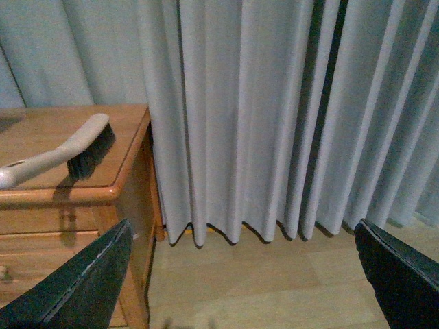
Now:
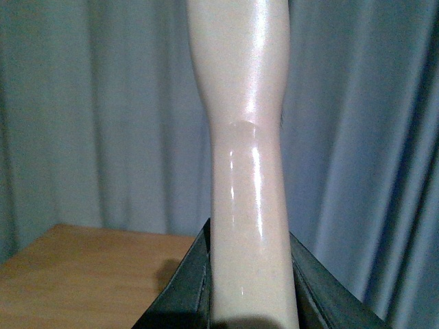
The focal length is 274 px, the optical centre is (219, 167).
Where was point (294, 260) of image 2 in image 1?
on the gripper
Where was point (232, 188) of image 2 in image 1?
moved
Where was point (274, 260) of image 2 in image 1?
moved
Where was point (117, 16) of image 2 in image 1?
out of view
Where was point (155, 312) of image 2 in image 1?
on the gripper
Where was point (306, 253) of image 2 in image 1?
on the gripper
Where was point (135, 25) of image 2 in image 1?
out of view
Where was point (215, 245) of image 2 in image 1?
moved
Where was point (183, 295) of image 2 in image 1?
on the gripper
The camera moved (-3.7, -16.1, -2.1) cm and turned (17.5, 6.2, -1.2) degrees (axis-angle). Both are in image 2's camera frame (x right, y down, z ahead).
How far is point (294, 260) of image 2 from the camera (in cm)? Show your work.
In image 1: it moves with the camera, so can't triangulate
Depth ≈ 8.4 cm
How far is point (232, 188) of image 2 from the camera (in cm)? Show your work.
In image 1: it moved, so can't triangulate
Depth ≈ 8.1 cm
